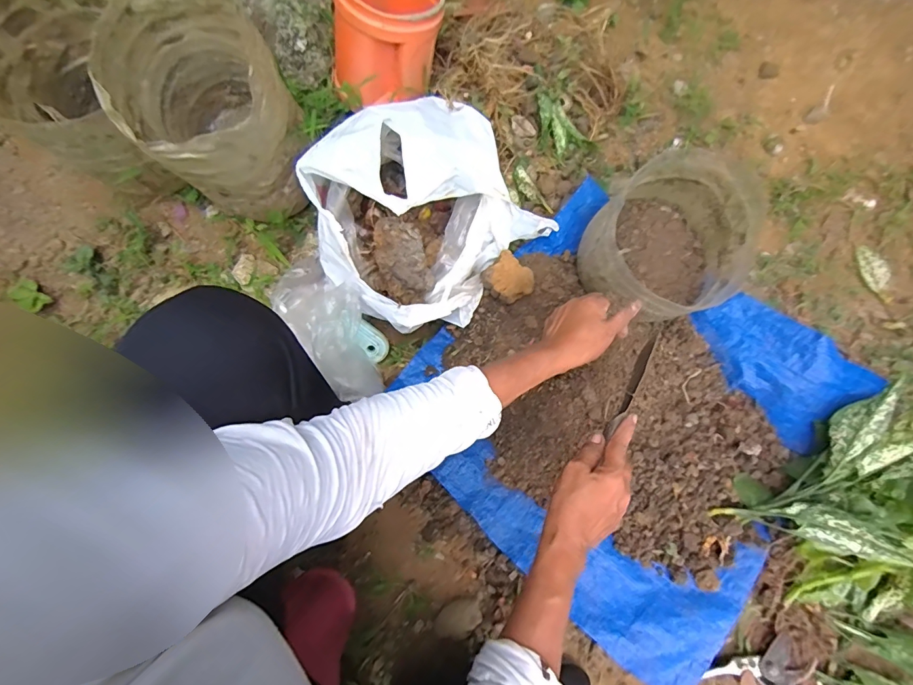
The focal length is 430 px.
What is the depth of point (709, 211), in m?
0.501
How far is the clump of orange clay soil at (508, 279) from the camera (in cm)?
64.6
